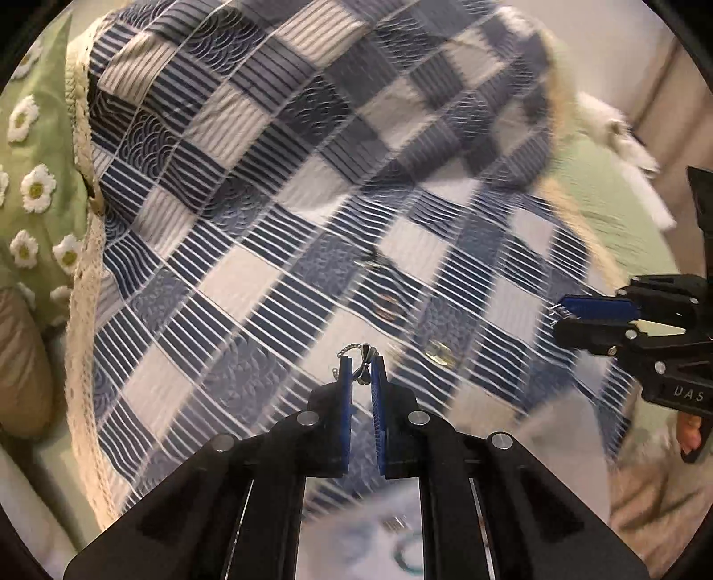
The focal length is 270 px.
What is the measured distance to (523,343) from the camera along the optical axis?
265 millimetres

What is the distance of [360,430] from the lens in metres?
0.21

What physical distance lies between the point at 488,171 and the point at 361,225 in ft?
0.78

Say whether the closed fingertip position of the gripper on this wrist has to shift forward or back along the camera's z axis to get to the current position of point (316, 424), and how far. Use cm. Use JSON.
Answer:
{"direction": "back", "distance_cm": 5.4}

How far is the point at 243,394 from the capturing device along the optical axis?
0.22m

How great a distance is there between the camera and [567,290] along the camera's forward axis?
29.9 centimetres

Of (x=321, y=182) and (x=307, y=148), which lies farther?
(x=321, y=182)

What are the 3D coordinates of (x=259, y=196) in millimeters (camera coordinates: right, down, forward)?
(-117, -122, 304)

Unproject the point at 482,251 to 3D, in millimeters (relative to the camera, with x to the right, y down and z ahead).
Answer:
(162, -57, 320)

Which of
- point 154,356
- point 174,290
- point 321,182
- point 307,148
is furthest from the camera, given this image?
point 321,182

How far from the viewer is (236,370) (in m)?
0.23

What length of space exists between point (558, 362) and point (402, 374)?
0.647ft

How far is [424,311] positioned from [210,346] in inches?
8.50

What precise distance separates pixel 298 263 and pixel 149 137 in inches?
9.17

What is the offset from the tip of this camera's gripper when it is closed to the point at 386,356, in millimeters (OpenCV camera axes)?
(29, 21, 118)

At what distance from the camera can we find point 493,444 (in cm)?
6.0

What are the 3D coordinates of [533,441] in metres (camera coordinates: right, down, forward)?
(0.187, 0.152, 0.213)

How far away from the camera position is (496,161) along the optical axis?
35.6cm

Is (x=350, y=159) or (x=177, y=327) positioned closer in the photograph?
(x=177, y=327)

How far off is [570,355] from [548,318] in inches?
2.26

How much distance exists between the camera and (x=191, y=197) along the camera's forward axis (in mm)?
267

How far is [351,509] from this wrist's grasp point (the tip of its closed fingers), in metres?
0.15

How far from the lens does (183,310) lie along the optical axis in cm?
24.9

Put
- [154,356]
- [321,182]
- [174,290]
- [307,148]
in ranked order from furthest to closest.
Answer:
[321,182] → [307,148] → [174,290] → [154,356]

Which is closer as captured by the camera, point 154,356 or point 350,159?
point 154,356

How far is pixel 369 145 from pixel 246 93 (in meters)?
0.16

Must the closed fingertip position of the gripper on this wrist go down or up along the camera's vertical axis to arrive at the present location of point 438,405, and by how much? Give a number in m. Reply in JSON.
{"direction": "down", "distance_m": 0.065}
